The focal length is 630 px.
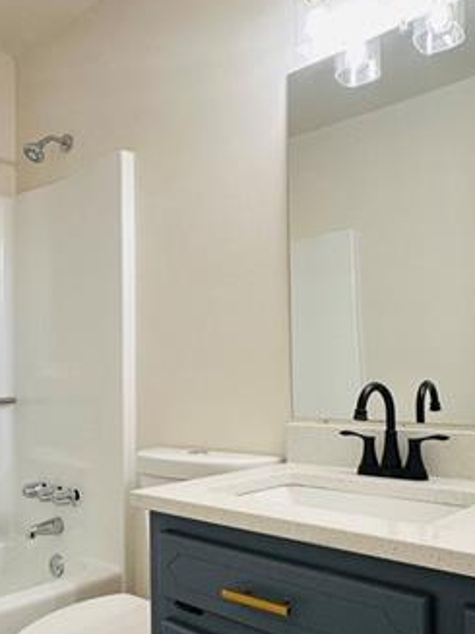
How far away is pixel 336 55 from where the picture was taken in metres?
1.73

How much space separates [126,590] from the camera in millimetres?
2028

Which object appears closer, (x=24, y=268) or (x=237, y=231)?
(x=237, y=231)

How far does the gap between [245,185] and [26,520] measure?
160 cm

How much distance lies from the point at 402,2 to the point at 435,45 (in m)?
0.13

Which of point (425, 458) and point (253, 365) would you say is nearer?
point (425, 458)

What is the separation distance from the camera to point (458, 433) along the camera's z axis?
4.73 feet

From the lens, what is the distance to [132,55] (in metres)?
2.31

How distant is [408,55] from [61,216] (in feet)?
4.59

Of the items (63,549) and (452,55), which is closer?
(452,55)

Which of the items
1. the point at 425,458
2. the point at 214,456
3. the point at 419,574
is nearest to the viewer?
the point at 419,574

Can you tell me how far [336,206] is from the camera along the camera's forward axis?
5.63 feet

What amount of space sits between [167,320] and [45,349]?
67 centimetres

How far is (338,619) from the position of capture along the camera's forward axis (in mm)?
996

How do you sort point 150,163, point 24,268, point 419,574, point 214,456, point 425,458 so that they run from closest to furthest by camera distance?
point 419,574
point 425,458
point 214,456
point 150,163
point 24,268

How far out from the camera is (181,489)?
1360 mm

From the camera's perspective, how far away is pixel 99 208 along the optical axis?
7.50 feet

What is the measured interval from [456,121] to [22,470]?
2.01m

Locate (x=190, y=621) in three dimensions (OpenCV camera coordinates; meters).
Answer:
(-0.10, 0.62, 1.23)

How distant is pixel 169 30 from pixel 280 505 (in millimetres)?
1634

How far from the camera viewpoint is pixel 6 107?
278 cm

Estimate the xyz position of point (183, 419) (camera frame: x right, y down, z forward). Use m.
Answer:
(-0.18, 0.34, 2.02)

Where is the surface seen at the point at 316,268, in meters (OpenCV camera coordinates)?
(0.20, -0.12, 1.74)
